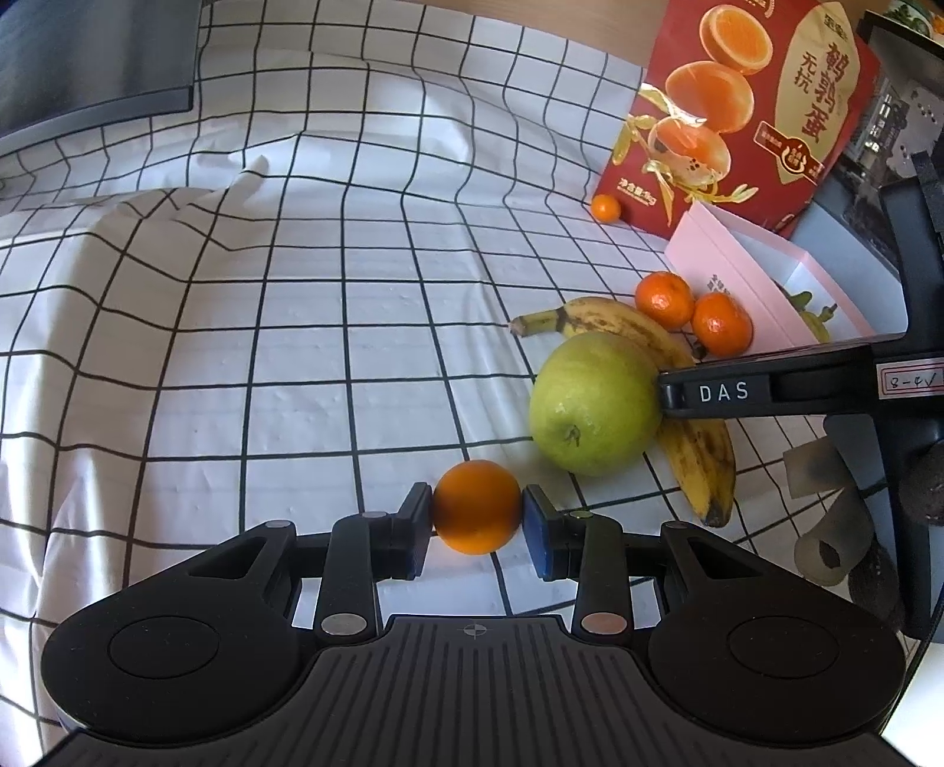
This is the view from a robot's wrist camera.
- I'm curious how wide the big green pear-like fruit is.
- Approx. 5.1 cm.
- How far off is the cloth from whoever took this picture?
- Approx. 22.0 cm.
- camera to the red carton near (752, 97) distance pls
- Approx. 28.0 cm.
